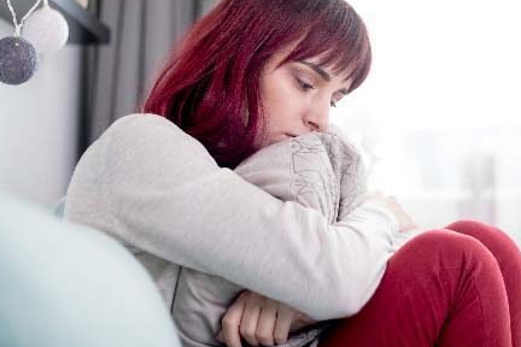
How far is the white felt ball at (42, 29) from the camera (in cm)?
143.2
